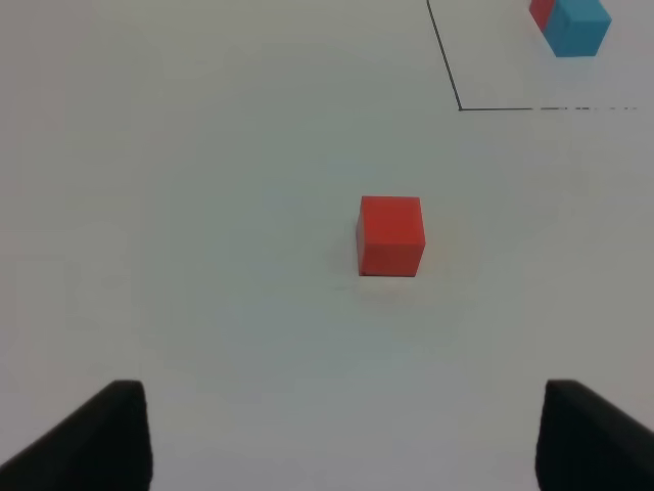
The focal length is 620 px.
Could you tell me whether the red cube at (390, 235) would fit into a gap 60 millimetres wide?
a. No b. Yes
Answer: b
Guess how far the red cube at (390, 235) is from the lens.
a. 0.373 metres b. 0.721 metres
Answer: a
